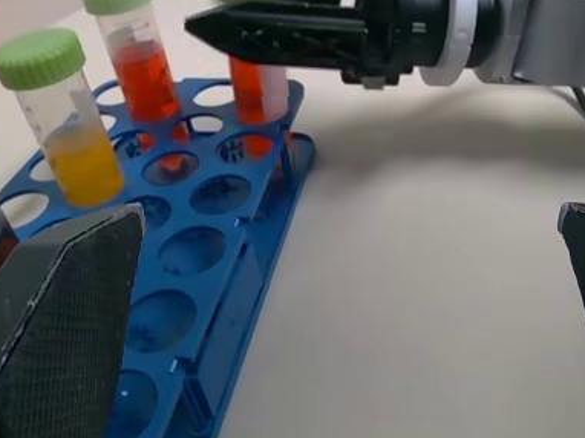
The distance from the camera to pixel (233, 163) is 0.291 metres.
Going straight from pixel (382, 175) to pixel (313, 179) covers 0.037 metres.
Of pixel (284, 431) and pixel (382, 175), the camera is farther from pixel (382, 175).
From the look of it, pixel (313, 179) is 0.333 metres from the camera.
Looking at pixel (326, 153) and pixel (288, 426), what sits nearer the lens is pixel (288, 426).
